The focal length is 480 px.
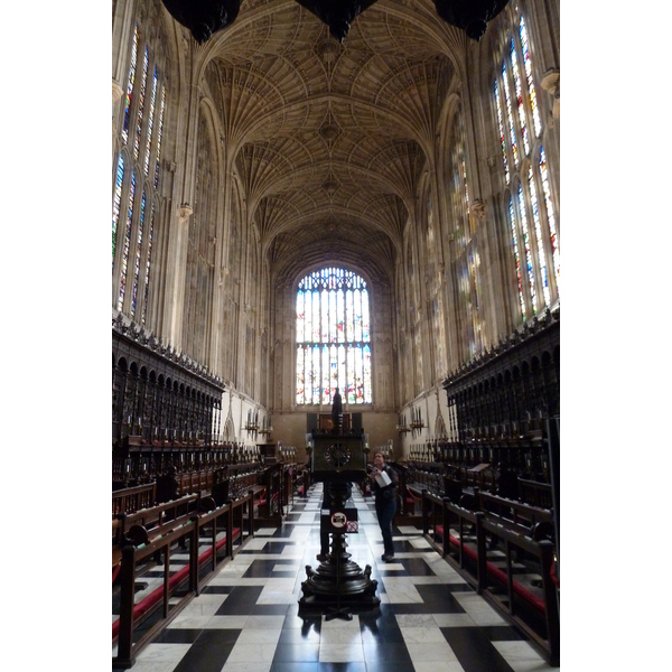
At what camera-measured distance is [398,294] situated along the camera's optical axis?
3250cm

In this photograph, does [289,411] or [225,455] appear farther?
[289,411]

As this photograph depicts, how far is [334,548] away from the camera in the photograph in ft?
15.1

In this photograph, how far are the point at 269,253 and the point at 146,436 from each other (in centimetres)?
2398

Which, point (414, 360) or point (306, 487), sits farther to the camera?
point (414, 360)

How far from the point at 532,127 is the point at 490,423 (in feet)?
24.8

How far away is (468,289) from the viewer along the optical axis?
17.6 m

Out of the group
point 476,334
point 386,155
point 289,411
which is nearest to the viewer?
point 476,334

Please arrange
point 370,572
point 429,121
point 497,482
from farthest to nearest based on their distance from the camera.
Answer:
point 429,121 > point 497,482 > point 370,572

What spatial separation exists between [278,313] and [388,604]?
103ft

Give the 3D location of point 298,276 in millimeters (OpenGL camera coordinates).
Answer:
(-2775, 4431, -35688)

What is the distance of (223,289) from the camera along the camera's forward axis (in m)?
20.5

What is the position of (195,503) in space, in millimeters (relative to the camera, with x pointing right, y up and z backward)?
(-2387, -2844, -8195)

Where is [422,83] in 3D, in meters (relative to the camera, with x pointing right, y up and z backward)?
(3.54, 10.31, -19.70)

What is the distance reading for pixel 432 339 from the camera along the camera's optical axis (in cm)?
2312

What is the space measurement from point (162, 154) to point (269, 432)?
19.7m

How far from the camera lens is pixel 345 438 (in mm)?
4516

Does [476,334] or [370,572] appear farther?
[476,334]

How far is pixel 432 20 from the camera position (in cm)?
1592

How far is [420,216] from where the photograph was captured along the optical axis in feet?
81.1

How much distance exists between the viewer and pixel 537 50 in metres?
10.0

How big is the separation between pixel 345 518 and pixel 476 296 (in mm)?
13502

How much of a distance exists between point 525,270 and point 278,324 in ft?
79.8
